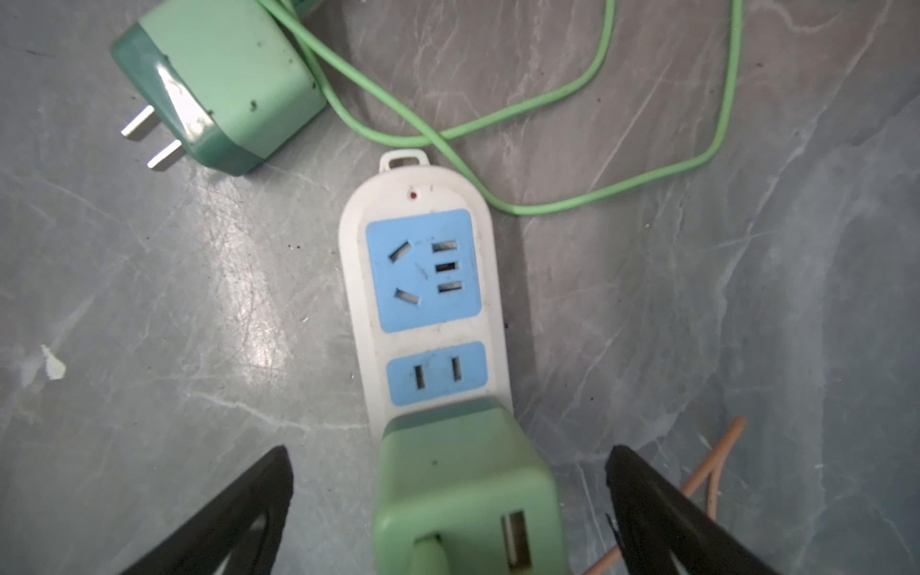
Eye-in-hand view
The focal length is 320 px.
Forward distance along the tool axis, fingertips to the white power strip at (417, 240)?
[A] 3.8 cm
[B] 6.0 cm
A
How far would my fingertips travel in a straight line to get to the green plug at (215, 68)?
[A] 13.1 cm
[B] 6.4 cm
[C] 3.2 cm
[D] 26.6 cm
A
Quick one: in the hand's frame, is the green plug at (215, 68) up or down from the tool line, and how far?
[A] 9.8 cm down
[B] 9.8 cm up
B
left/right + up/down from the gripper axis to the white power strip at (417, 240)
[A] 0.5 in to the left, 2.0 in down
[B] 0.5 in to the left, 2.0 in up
B
